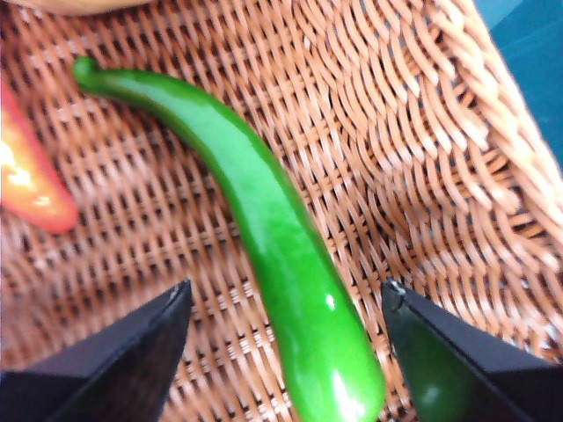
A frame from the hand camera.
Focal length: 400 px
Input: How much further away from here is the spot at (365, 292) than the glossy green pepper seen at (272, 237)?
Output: 3.4 cm.
